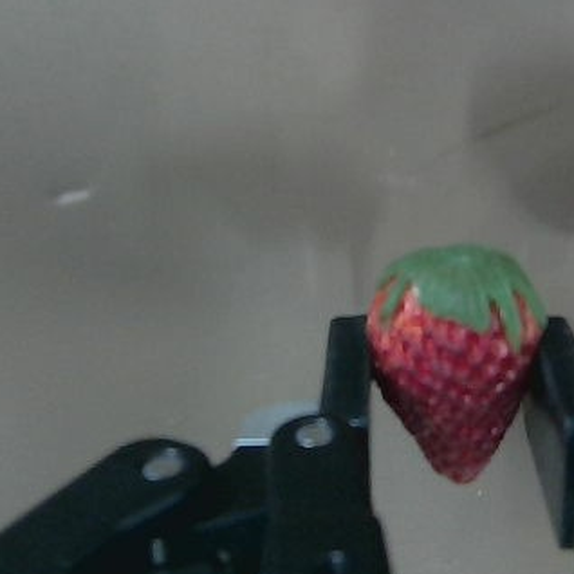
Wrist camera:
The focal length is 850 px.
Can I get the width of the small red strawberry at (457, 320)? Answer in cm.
2.9 centimetres
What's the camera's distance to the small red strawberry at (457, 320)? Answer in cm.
14.5 centimetres
